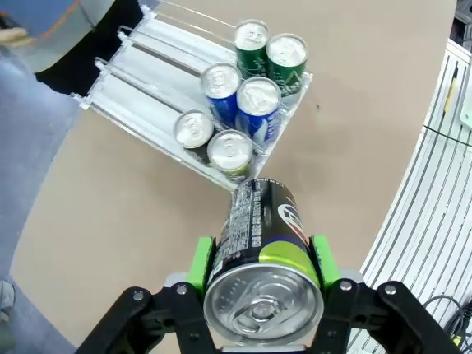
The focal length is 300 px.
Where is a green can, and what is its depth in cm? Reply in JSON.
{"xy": [251, 37], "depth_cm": 37.0}
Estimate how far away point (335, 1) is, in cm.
54.5
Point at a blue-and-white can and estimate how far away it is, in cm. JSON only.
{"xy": [258, 94], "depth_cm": 35.0}
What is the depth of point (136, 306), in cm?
8.8
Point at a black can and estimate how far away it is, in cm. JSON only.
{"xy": [264, 284], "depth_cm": 10.5}
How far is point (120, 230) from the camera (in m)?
0.458
